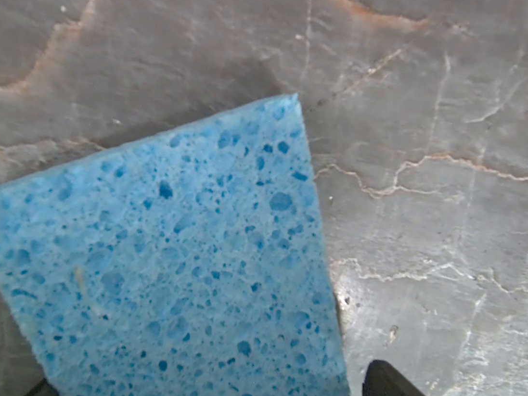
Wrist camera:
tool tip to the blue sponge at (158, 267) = 2 inches
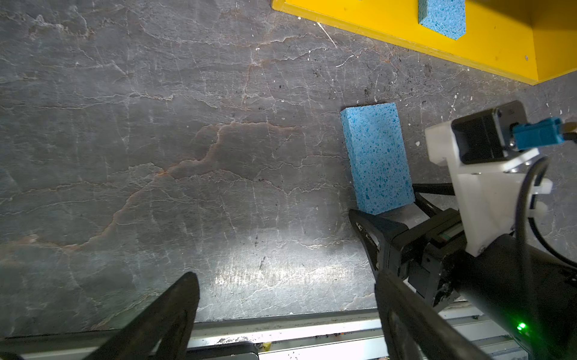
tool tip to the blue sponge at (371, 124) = 8 inches
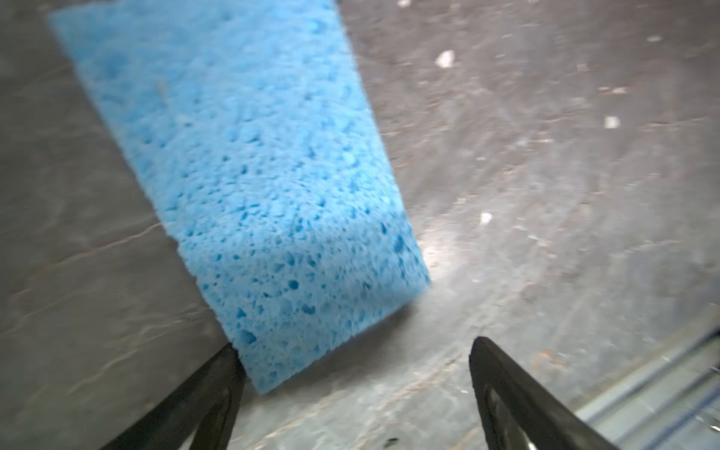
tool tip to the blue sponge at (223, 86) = 4 inches
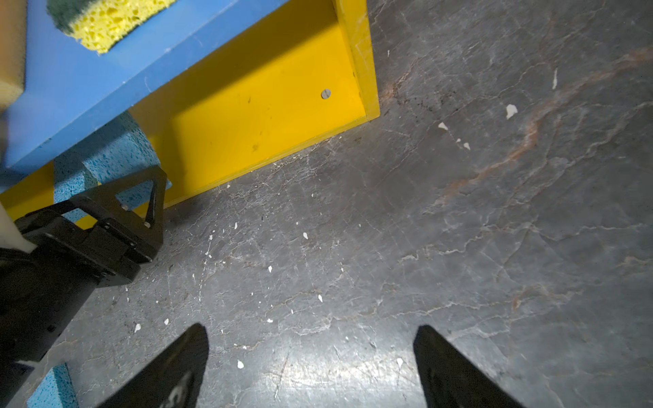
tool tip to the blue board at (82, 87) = 7 inches
